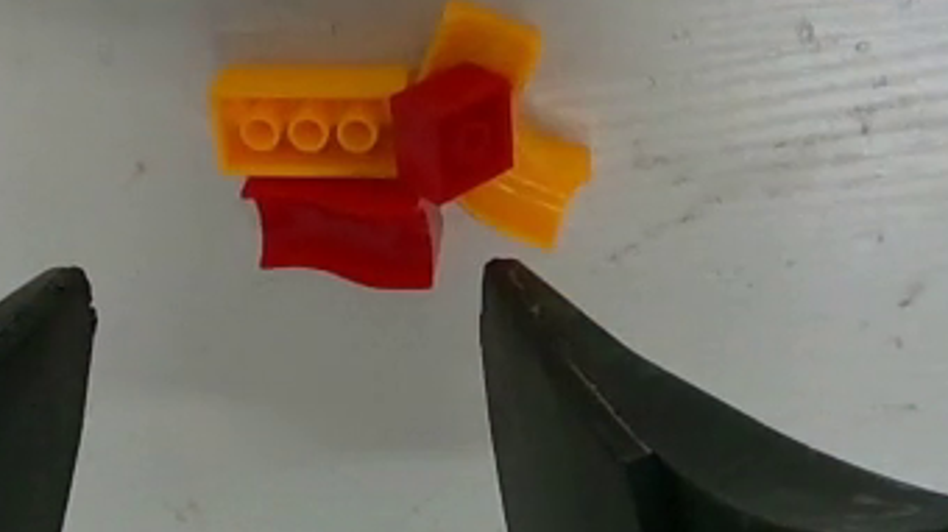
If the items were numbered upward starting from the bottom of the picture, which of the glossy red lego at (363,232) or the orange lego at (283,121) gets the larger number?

The orange lego.

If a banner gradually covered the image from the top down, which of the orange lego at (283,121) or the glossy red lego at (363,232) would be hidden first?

The orange lego.

